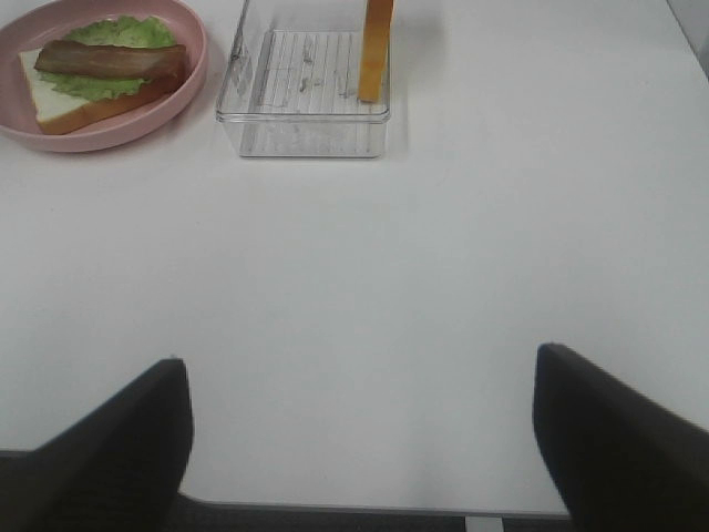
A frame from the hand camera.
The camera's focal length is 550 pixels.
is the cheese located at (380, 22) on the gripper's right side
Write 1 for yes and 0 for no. 1
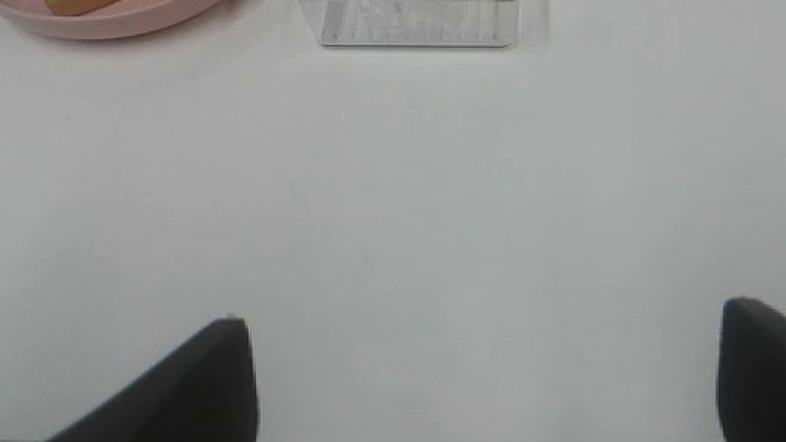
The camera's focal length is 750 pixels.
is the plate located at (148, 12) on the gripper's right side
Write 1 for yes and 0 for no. 0
